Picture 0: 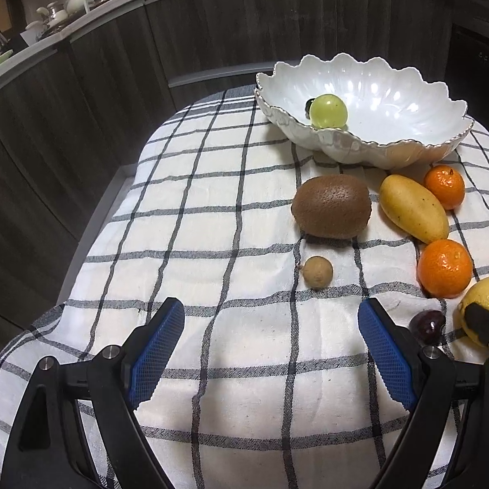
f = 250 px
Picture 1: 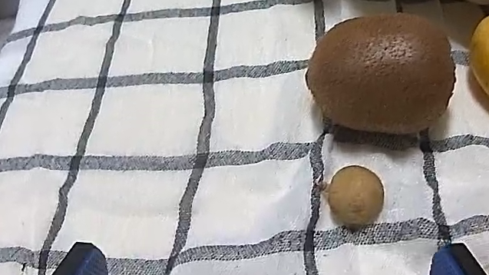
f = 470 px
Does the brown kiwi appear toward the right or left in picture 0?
Right.

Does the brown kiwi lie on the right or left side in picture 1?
Right.

